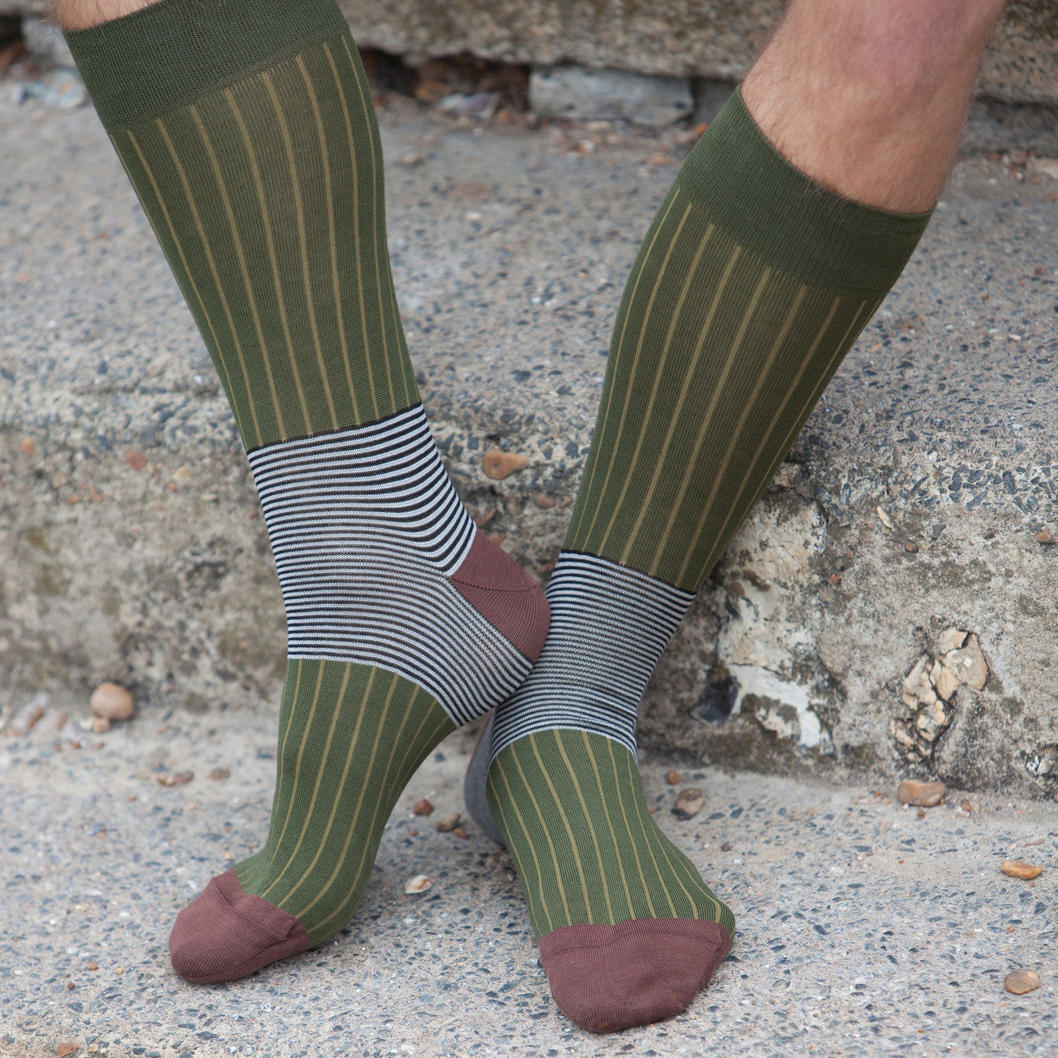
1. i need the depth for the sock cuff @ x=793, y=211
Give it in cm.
79.3 cm
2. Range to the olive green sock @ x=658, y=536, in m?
0.885 m
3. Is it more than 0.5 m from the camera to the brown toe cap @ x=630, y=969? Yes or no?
Yes
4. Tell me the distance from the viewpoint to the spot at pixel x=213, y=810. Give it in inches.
39.7 in
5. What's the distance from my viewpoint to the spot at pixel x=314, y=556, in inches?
34.4 in
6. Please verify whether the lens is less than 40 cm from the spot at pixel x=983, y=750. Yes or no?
No
